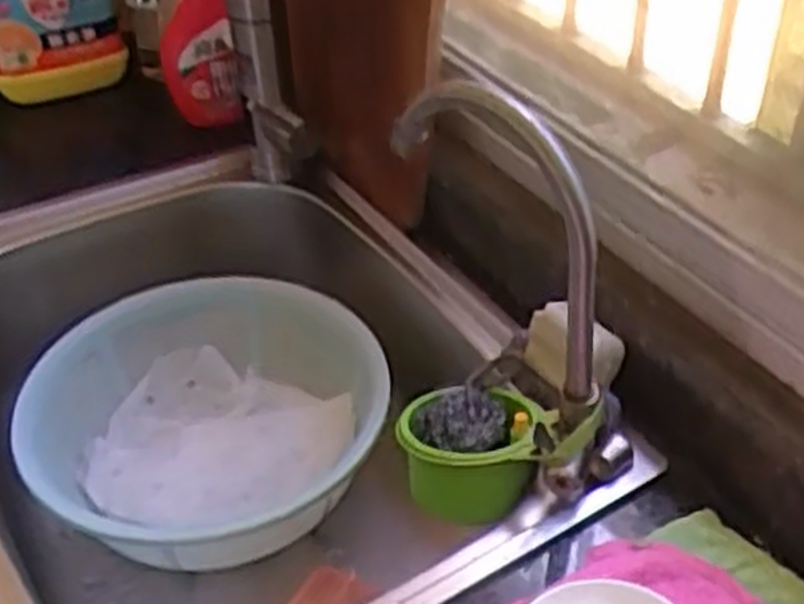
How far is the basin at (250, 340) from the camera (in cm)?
89.5
